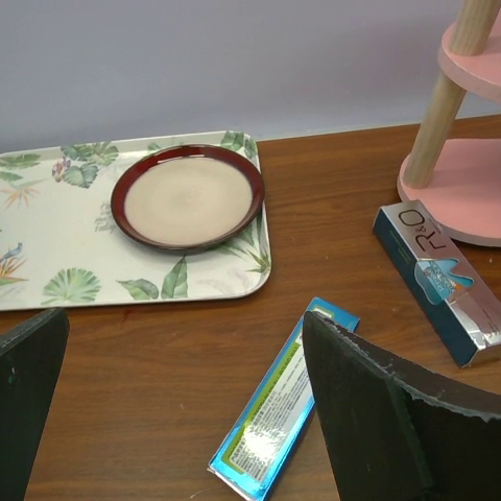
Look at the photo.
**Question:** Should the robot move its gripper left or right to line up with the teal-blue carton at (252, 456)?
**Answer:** right

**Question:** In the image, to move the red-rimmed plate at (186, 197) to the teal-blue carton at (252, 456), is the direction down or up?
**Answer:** down

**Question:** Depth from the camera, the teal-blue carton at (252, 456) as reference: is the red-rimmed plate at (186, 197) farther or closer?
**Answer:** farther

